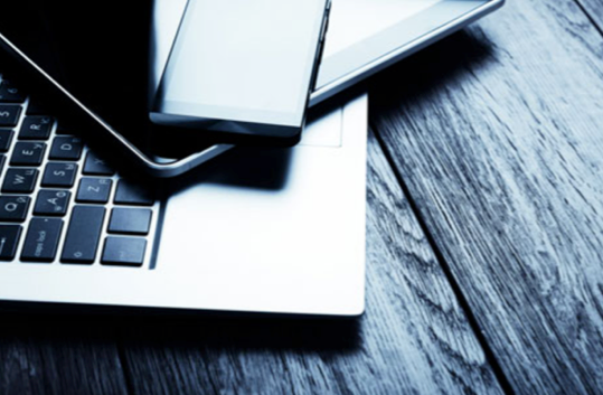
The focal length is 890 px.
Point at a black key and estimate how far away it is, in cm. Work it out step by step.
Position in the image: (83, 234)
Edge pixels: (74, 262), (93, 206)
Span in the image = sqrt((93 - 74)^2 + (262 - 206)^2) = 59 px
Real span: about 3.6 cm
Distance = focal length * real span / span in the image = 890 * 3.6 / 59 = 54.3 cm
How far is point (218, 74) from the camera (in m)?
0.583
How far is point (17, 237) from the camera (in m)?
0.540
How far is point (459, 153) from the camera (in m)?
0.609
